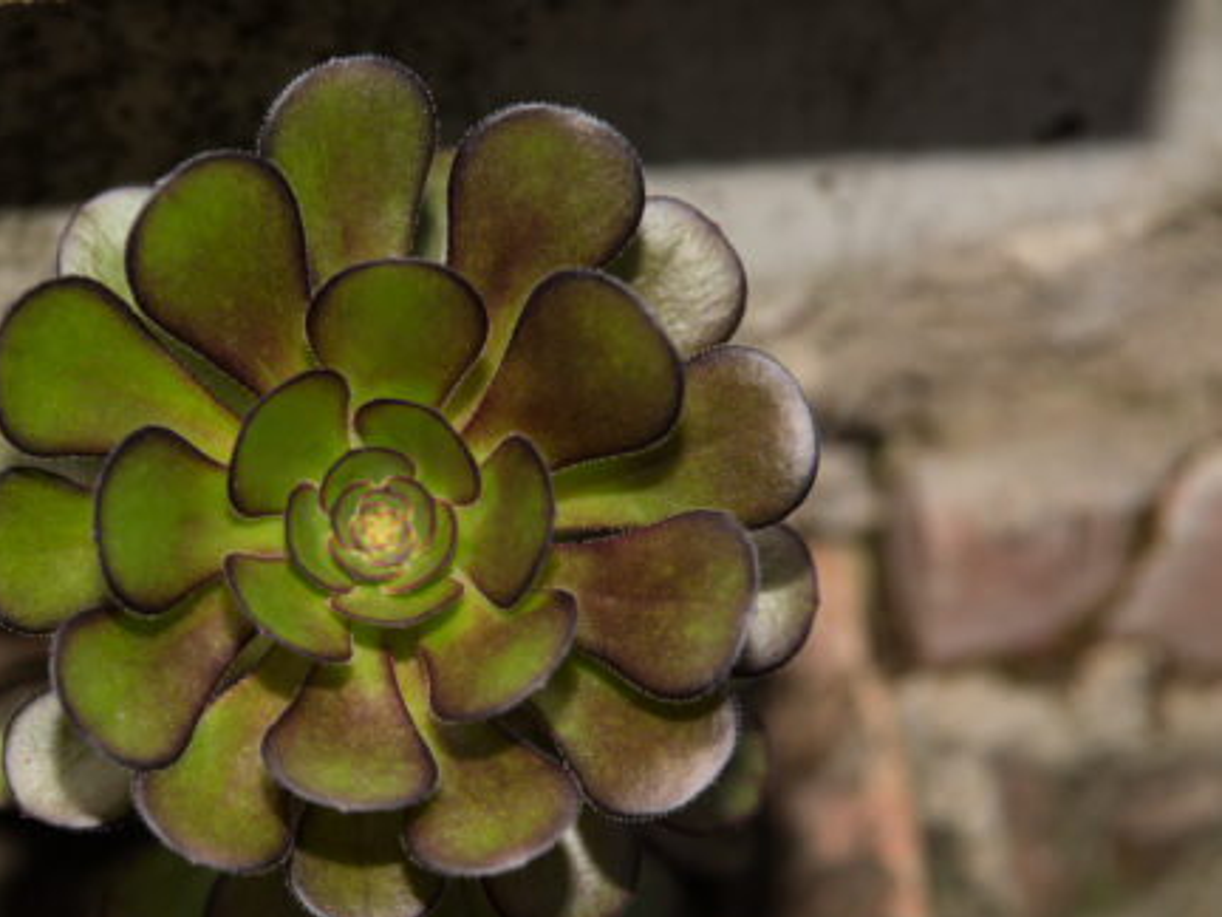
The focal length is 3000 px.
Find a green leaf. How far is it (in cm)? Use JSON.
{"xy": [536, 210], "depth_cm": 45.0}
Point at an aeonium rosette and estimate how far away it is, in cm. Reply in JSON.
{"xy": [383, 541], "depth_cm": 45.8}
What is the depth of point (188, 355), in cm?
46.7
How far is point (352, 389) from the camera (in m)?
0.46
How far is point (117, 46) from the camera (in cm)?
52.8
